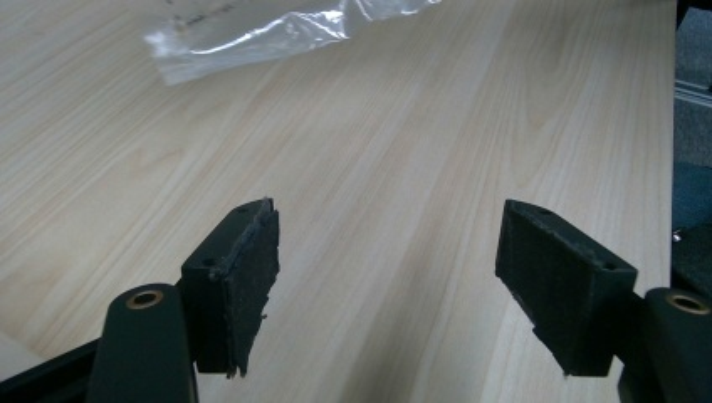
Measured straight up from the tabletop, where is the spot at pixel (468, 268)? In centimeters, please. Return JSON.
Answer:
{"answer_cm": 0.0}
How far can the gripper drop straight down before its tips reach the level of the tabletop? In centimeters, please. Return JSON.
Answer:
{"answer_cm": 5.2}
